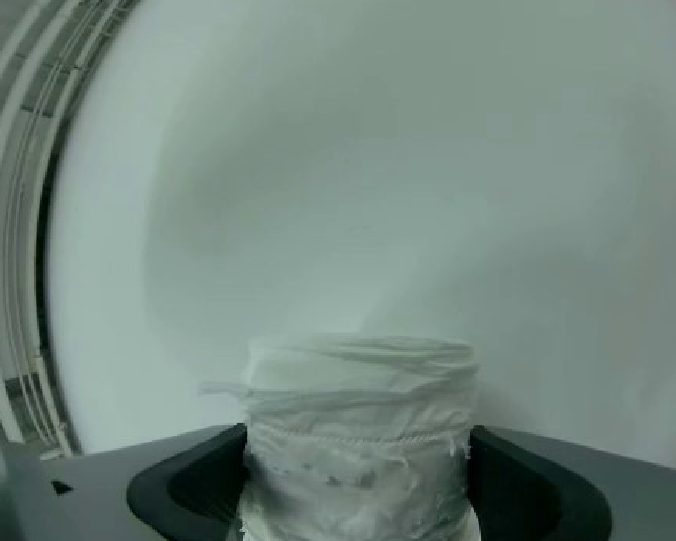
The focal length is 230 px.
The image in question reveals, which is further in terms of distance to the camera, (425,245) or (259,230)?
(259,230)

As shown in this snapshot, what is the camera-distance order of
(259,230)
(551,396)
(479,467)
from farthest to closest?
(259,230) > (551,396) > (479,467)

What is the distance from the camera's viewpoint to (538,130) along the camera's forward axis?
0.113 meters

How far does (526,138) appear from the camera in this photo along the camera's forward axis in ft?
0.380

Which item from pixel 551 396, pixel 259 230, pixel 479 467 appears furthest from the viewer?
pixel 259 230

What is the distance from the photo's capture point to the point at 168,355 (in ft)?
0.759

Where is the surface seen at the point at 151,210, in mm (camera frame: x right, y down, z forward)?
(-224, -80, 250)

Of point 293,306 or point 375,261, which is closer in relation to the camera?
point 375,261

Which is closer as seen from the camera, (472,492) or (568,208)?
(472,492)

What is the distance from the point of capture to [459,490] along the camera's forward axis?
52 mm

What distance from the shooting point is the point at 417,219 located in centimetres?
14.0

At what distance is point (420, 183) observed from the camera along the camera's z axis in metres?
0.141

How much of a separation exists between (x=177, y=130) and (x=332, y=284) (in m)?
0.270

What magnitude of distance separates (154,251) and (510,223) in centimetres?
33.7

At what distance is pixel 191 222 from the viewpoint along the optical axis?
0.217 metres

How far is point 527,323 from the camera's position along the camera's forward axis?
11.0 cm

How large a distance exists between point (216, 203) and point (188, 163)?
0.075m

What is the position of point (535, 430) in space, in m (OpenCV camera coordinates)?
(0.128, 0.100, 0.099)

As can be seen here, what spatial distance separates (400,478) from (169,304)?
271mm

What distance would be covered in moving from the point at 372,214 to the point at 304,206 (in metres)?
0.050

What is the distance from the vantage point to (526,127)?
116 mm

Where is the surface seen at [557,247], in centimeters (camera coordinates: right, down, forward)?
(12.8, -1.9, 10.7)

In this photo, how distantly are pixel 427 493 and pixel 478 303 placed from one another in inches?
4.17
